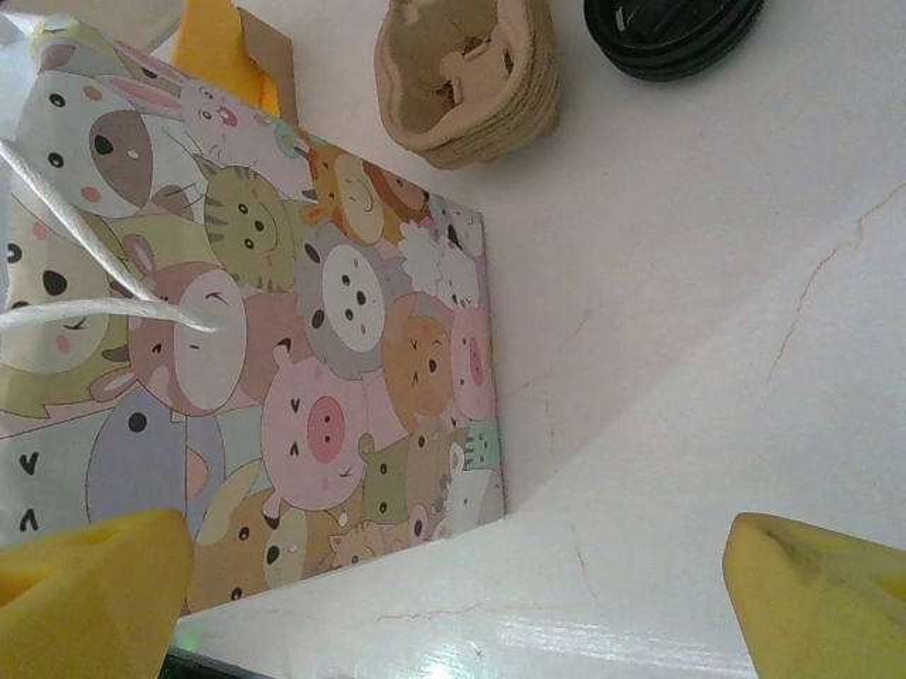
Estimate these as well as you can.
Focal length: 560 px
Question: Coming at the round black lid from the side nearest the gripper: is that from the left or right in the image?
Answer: left

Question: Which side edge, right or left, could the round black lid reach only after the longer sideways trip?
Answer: left

